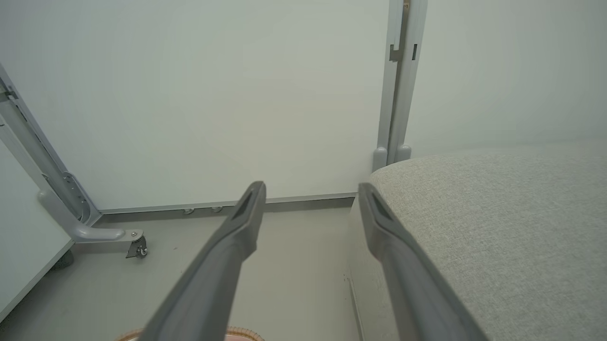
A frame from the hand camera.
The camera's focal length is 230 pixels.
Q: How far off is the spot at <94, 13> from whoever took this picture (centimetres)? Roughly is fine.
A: Close to 49 centimetres.
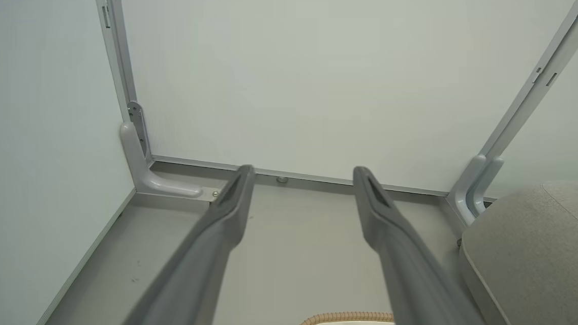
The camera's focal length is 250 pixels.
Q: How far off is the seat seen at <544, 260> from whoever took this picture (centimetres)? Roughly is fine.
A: Close to 39 centimetres.
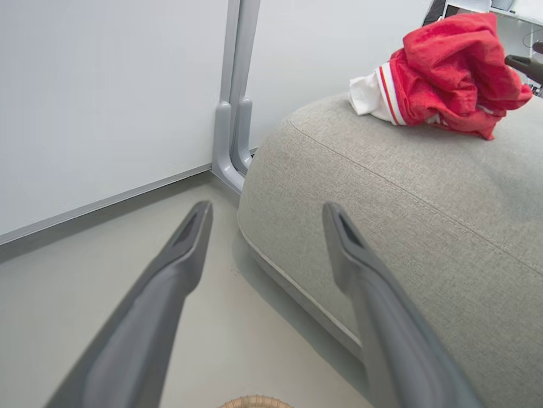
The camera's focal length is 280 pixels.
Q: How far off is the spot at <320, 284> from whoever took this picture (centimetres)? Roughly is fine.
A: Close to 41 centimetres.
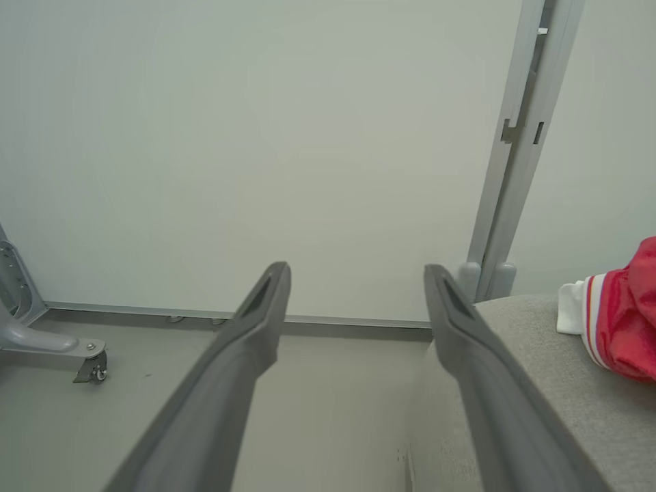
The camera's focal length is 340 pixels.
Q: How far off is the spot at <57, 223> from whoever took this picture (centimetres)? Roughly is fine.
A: Close to 72 centimetres.
